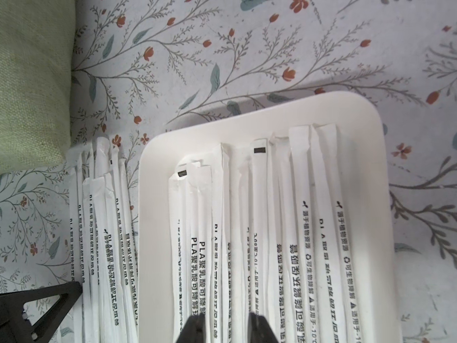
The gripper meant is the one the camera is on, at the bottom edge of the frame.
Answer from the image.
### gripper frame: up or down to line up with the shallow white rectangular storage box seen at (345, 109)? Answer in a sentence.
In the tool frame, the vertical direction toward the shallow white rectangular storage box seen at (345, 109) is up.

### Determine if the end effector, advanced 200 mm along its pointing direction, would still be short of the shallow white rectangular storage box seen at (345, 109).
nope

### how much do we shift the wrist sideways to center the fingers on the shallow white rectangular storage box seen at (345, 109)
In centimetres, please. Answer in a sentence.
I need to move sideways to line up with the shallow white rectangular storage box seen at (345, 109), and the move is 8.1 cm right.

